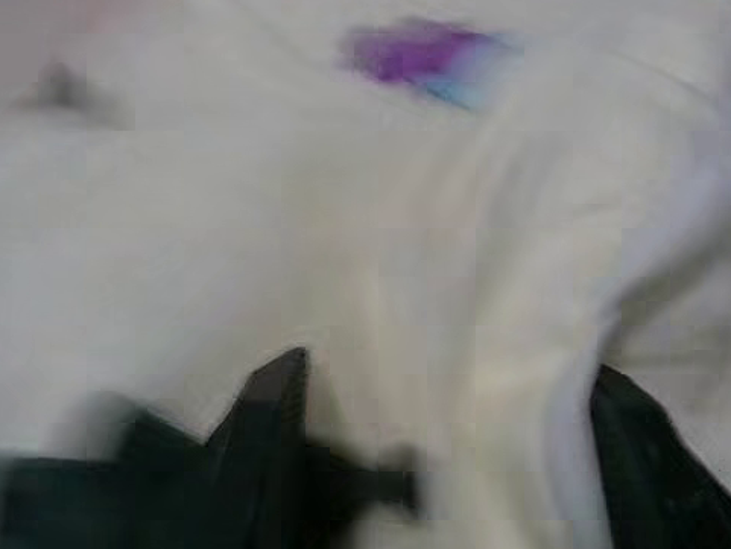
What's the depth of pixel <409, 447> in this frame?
110 mm.
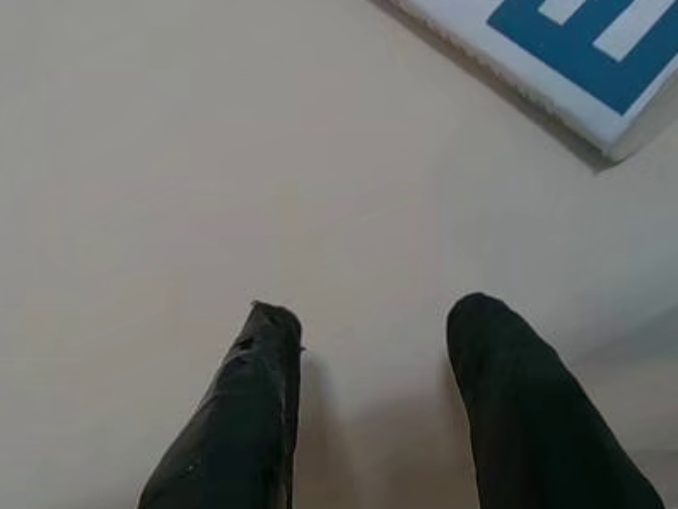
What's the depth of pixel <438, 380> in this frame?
134 mm.
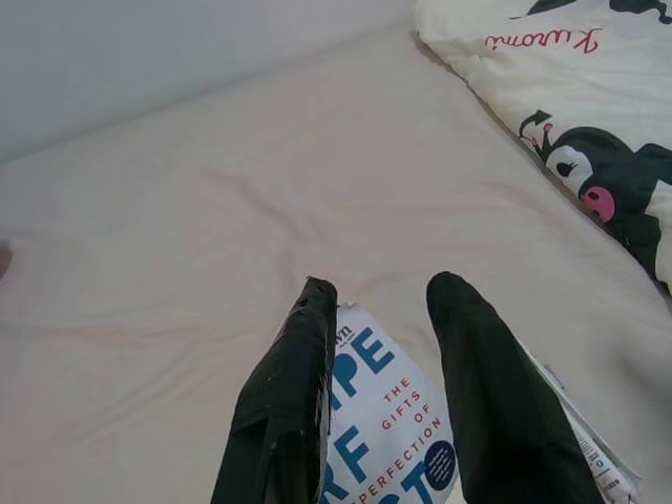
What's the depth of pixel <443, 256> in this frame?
478 mm.
